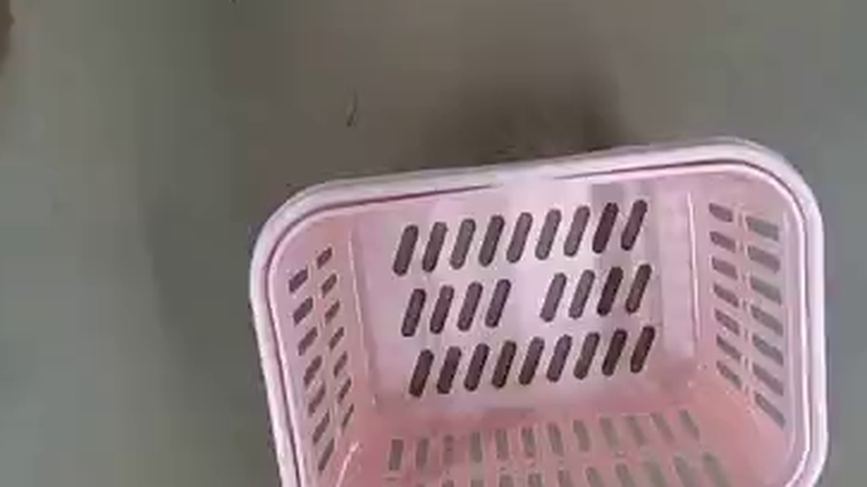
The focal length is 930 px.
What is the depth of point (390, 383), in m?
0.62
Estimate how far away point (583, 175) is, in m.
0.44
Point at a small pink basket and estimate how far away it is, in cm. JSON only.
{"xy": [562, 356], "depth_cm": 61.2}
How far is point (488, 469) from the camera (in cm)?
55.2
